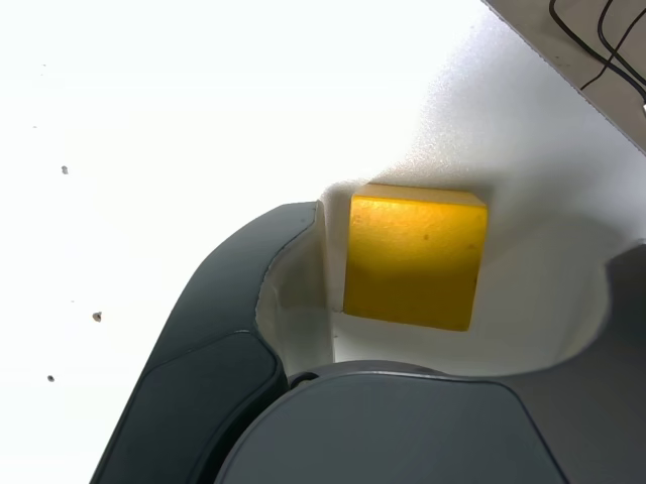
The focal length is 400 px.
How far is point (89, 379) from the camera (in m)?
0.218
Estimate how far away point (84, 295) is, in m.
0.204
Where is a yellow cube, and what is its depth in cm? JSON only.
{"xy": [416, 241], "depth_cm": 12.1}
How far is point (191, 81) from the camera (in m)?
0.163
